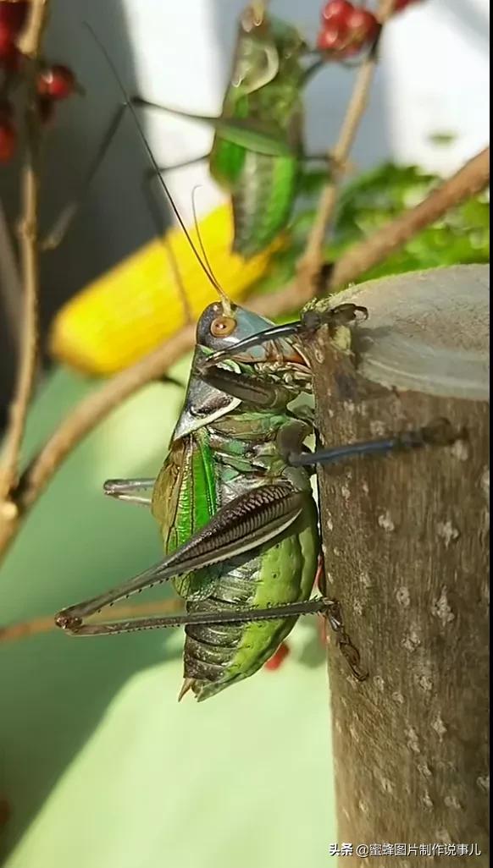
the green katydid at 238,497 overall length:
0.061 m
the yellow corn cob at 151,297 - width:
0.018 m
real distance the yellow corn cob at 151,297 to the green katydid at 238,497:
0.139 m
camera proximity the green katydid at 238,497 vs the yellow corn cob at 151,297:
The green katydid
